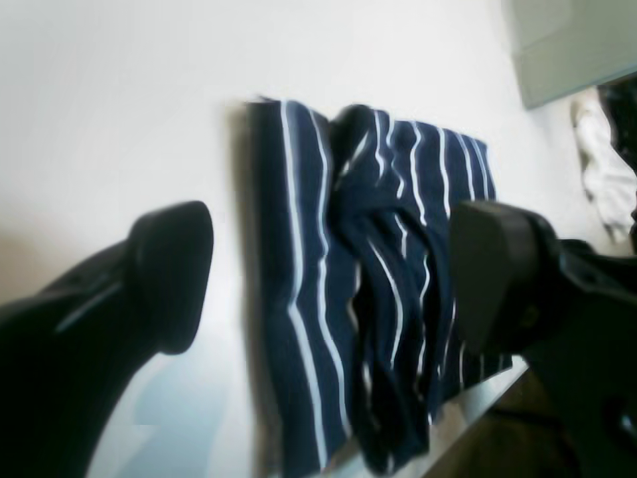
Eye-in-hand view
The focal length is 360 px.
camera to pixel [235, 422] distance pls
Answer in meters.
0.171 m
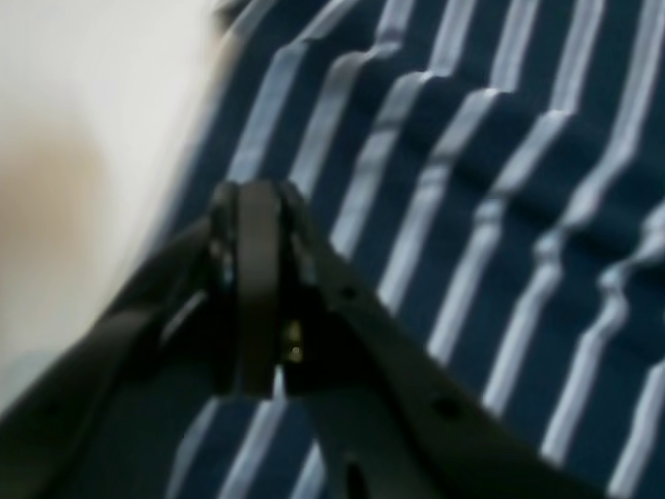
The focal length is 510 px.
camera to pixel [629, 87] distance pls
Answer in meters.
0.261 m
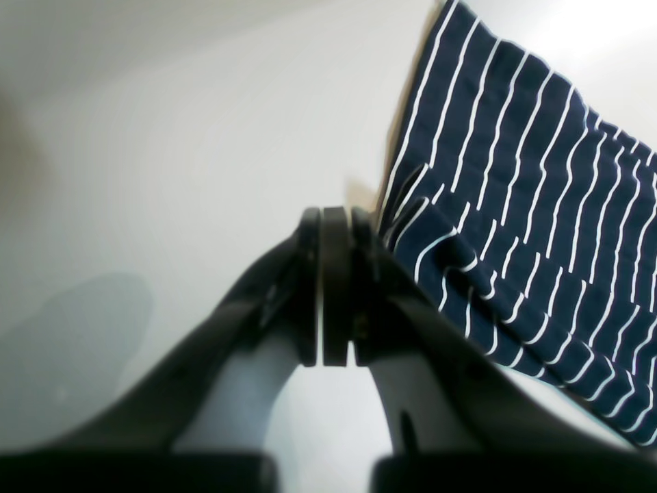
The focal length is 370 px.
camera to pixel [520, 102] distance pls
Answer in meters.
0.332 m
